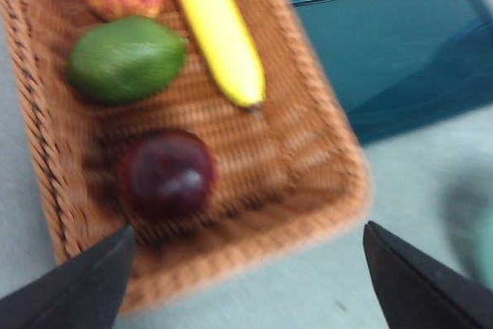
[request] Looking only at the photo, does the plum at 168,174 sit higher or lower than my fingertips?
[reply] Higher.
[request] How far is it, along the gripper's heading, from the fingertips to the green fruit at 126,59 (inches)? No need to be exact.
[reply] Roughly 6 in.
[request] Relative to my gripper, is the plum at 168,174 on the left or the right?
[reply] Left.
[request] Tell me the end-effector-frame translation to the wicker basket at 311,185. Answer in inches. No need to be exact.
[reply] 2 in right, then 2 in down, then 6 in forward.
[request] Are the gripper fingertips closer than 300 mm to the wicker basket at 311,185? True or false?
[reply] True.
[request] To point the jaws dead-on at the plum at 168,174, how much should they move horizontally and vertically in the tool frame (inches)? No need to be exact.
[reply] 2 in left, then 1 in down.
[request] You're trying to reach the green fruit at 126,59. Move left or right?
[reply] Left.
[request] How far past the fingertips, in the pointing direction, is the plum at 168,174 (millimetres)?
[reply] Roughly 102 mm.
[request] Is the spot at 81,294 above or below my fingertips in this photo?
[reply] Below.
